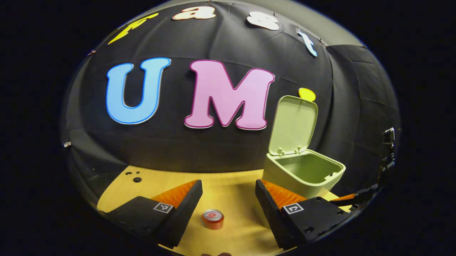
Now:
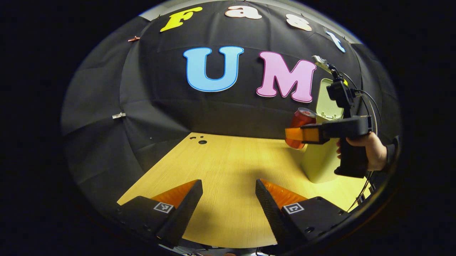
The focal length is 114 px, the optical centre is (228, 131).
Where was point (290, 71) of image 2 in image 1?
[235, 87]
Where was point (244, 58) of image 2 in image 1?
[170, 73]
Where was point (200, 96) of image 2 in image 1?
[121, 128]
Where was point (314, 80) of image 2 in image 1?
[269, 97]
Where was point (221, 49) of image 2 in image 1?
[142, 64]
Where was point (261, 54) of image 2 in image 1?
[193, 64]
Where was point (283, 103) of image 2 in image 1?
[225, 134]
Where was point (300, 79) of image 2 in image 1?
[249, 98]
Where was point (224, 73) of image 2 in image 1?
[142, 98]
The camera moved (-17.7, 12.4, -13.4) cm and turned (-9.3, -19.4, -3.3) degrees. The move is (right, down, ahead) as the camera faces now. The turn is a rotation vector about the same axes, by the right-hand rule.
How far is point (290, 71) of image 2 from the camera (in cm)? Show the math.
Same point in image 1: (235, 87)
Lens distortion: too large to triangulate
Depth by eye: about 49.3 cm
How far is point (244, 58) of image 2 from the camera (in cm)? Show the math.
Same point in image 1: (170, 73)
Lens distortion: too large to triangulate
Depth by eye: about 49.3 cm
